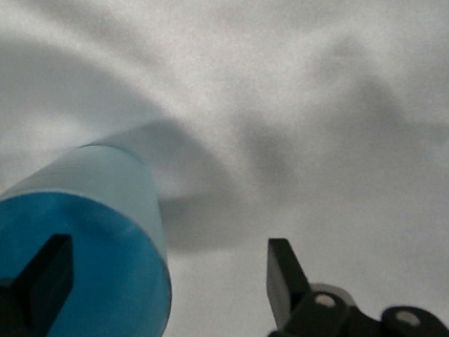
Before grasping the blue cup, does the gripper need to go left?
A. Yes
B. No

A.

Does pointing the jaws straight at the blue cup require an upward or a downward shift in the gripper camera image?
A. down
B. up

B.

